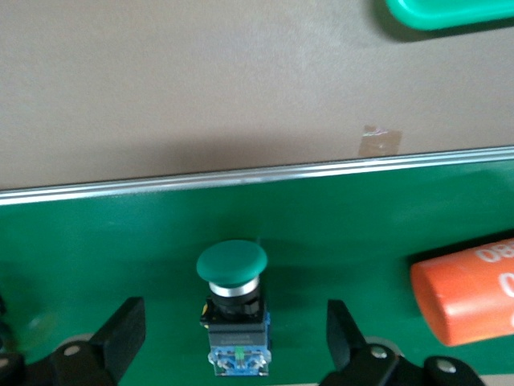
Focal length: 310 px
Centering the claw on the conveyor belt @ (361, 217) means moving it 7.1 centimeters right and 4.4 centimeters up.
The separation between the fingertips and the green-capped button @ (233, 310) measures 1.2 centimeters.
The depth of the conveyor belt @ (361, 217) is 18.1 centimeters.
